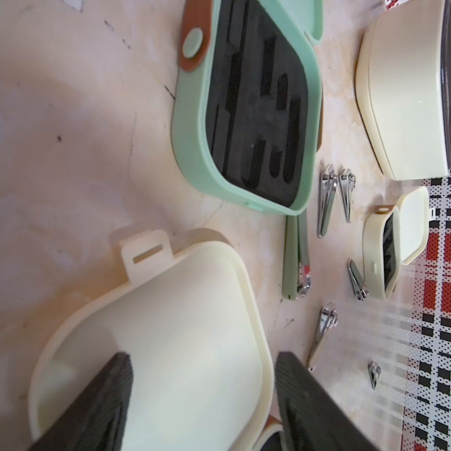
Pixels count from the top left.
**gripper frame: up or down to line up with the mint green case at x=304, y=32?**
up

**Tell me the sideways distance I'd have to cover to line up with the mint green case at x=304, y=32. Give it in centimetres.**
right 6.5 cm

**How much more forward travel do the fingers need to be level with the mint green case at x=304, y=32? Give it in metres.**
0.128 m

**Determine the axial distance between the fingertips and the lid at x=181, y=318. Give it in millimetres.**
27 mm

